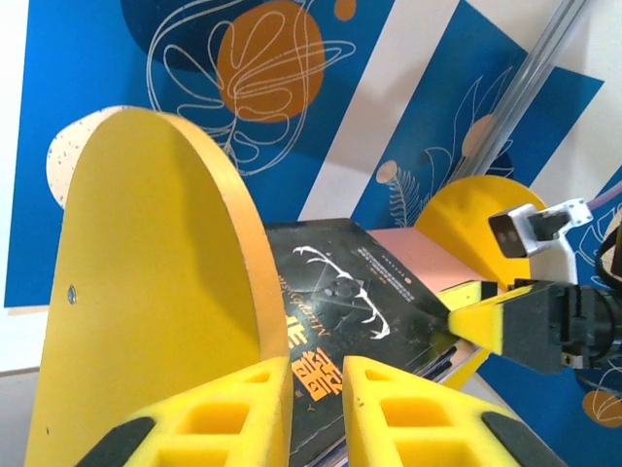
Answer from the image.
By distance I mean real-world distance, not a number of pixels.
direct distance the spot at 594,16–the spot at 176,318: 92.3 centimetres
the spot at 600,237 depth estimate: 69.2 centimetres
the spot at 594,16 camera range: 71.2 centimetres
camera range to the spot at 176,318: 14.7 centimetres
